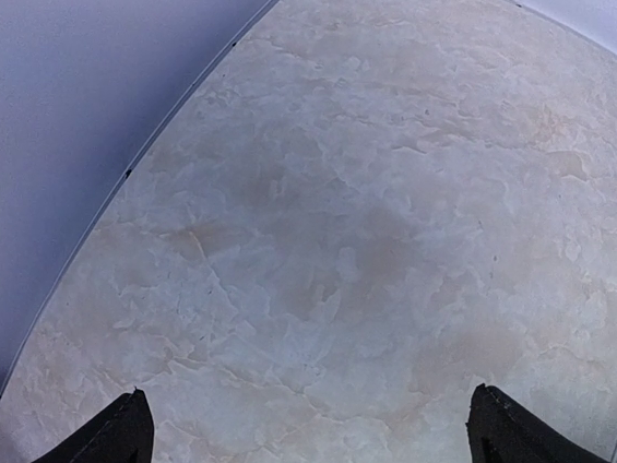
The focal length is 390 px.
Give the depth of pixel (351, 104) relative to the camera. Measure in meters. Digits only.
0.313

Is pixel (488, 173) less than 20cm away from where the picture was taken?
no

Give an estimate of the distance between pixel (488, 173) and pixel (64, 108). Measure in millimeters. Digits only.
340

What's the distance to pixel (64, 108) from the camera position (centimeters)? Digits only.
25.1

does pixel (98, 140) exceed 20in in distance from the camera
no

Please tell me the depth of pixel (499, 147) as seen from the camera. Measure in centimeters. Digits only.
28.9

